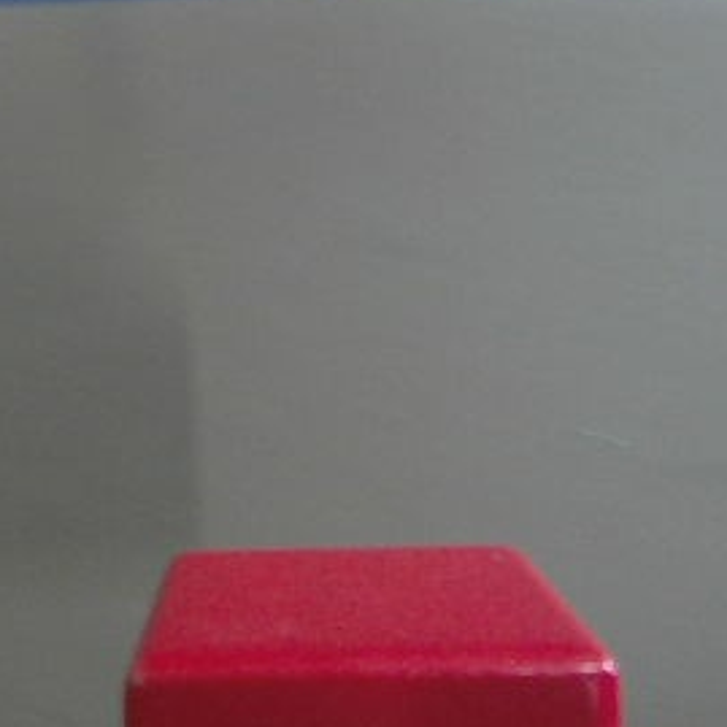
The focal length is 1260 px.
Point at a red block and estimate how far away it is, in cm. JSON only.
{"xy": [347, 706], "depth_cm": 13.2}
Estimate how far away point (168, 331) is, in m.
0.27
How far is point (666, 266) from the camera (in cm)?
27.0
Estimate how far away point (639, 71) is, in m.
0.28
